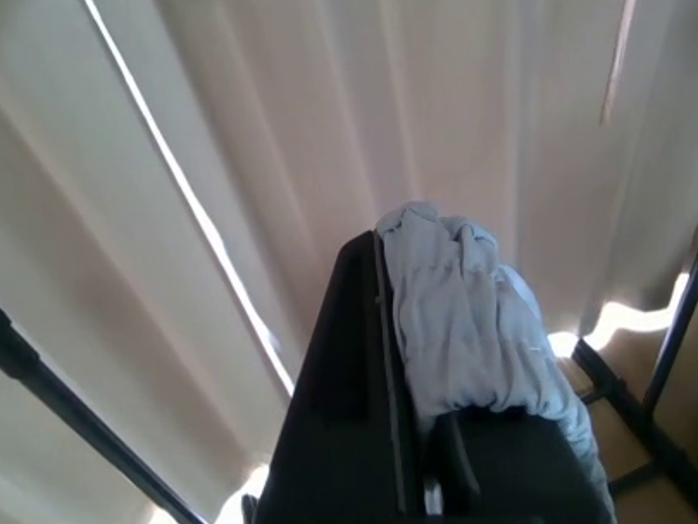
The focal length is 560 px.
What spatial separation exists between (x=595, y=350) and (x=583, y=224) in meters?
0.366

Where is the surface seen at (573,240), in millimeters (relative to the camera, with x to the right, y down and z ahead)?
(387, -38, 977)

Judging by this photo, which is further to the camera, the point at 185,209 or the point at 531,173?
the point at 531,173

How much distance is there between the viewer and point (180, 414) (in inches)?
36.10

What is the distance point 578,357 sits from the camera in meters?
1.196

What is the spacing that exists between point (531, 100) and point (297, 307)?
1.407ft

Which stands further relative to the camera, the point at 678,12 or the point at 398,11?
the point at 678,12

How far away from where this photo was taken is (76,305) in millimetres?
684

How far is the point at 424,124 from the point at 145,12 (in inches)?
14.19

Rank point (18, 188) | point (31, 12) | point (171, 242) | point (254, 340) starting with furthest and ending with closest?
point (254, 340)
point (171, 242)
point (18, 188)
point (31, 12)

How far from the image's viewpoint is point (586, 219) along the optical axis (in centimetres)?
94.7

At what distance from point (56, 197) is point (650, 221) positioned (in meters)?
0.941

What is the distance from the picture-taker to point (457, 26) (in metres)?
0.628

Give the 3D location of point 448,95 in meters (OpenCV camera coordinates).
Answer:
(0.121, -0.202, 0.689)

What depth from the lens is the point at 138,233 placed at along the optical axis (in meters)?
0.649

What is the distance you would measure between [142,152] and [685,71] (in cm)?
73.0

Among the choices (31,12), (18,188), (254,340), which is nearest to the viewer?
(31,12)

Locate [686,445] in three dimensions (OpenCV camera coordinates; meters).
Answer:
(0.636, 0.346, 1.049)

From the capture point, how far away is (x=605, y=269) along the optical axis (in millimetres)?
1059

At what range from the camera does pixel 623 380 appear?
114.1 centimetres

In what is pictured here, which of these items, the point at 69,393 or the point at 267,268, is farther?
the point at 267,268

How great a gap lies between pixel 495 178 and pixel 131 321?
537mm

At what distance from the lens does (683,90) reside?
0.818 metres
